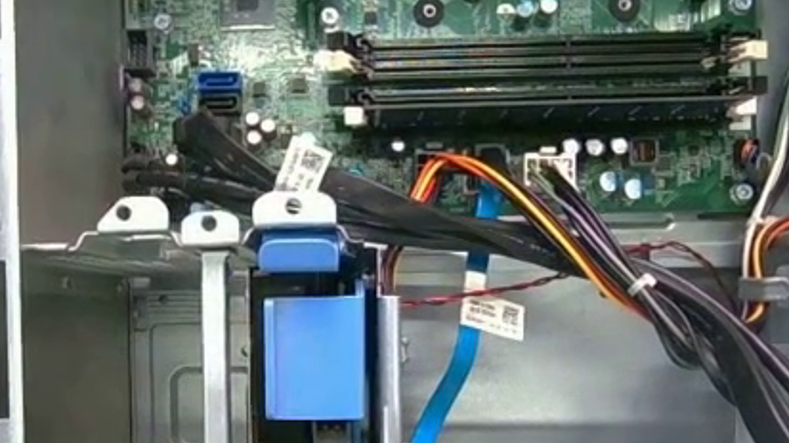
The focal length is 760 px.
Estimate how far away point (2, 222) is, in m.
0.153
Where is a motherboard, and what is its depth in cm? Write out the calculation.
Position in the image: (532, 8)
Endpoints: (128, 34), (757, 34)
Size in pixels = 757 − 128 = 629 px
Actual size ≈ 23.9 cm
Distance = focal length × actual size / size in pixels = 760 × 23.9 / 629 = 28.9 cm
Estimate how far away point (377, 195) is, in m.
0.232
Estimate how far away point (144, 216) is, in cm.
16.1
